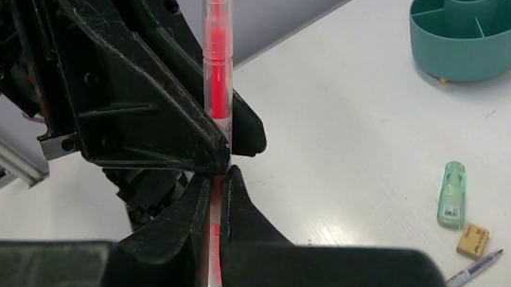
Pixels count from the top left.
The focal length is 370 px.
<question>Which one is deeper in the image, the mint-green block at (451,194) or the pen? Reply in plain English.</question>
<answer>My answer is the mint-green block.</answer>
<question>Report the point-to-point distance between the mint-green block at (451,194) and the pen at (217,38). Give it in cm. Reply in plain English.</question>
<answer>The distance is about 41.8 cm.</answer>
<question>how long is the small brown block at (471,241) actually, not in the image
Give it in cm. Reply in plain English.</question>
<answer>Looks like 3.5 cm.</answer>
